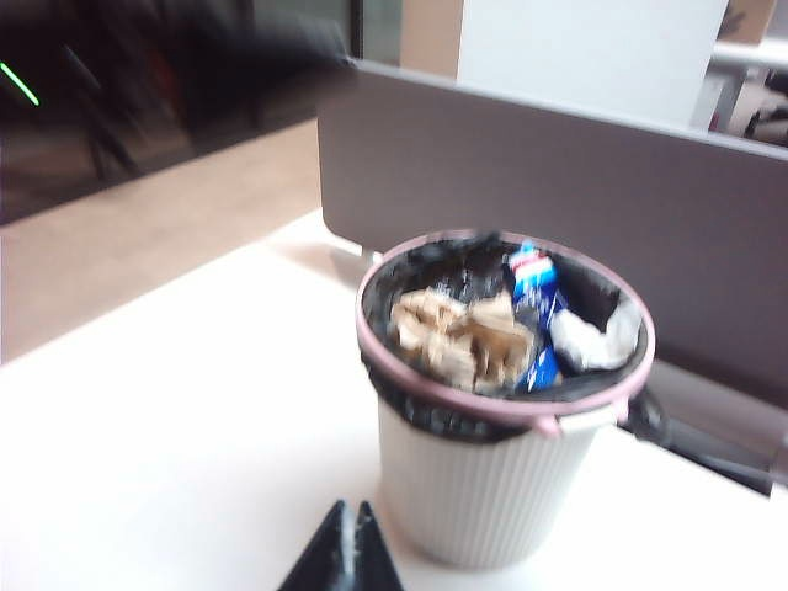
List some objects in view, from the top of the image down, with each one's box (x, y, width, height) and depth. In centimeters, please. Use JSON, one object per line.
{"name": "gray desk divider", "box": [319, 64, 469, 345], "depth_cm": 66.2}
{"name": "white trash can", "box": [356, 231, 299, 337], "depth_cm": 46.6}
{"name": "black trash bag", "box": [362, 233, 286, 209], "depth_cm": 55.6}
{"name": "blue plastic wrapper", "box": [509, 243, 59, 89], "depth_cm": 51.7}
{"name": "crumpled brown paper", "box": [390, 288, 143, 105], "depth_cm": 39.2}
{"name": "crumpled white tissue", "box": [549, 300, 92, 72], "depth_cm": 43.7}
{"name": "blue plastic wrapper", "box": [517, 346, 43, 46], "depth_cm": 42.4}

